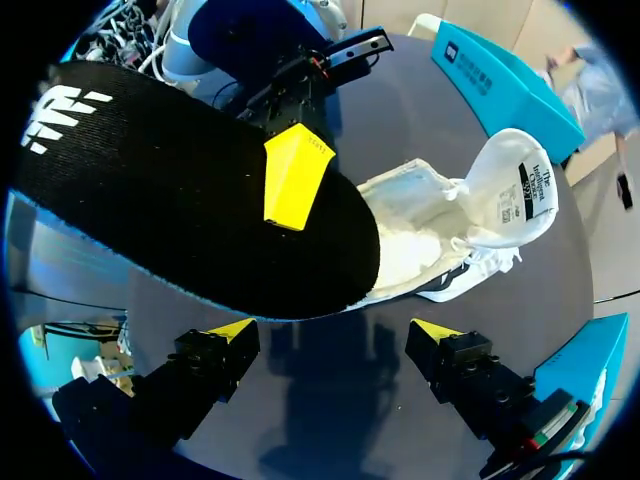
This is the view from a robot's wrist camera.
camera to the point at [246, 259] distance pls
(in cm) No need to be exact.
~6 centimetres
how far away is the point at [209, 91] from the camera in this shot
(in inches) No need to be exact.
~13 inches
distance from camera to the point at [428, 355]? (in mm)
~77 millimetres
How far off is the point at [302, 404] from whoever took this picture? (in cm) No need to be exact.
~18 centimetres
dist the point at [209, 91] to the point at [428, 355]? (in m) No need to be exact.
~0.59 metres
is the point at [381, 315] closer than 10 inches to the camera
yep
